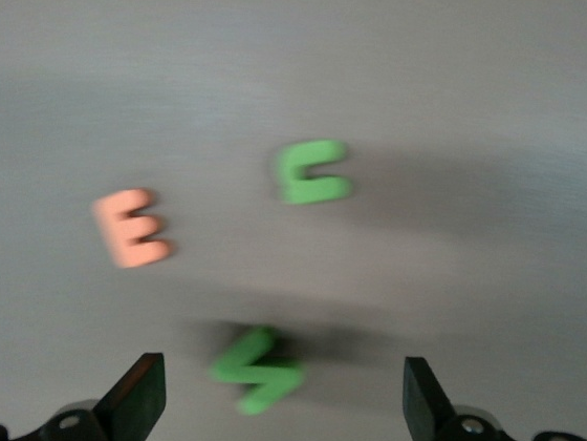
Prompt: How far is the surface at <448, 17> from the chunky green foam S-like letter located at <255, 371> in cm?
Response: 15.9

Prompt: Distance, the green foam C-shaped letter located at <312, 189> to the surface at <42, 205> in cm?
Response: 12.0

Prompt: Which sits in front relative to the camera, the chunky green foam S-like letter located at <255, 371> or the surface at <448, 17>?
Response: surface at <448, 17>

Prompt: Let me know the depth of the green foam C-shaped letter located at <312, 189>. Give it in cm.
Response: 15.8

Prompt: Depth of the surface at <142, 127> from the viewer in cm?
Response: 16.9

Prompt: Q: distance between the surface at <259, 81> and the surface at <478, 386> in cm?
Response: 15.5

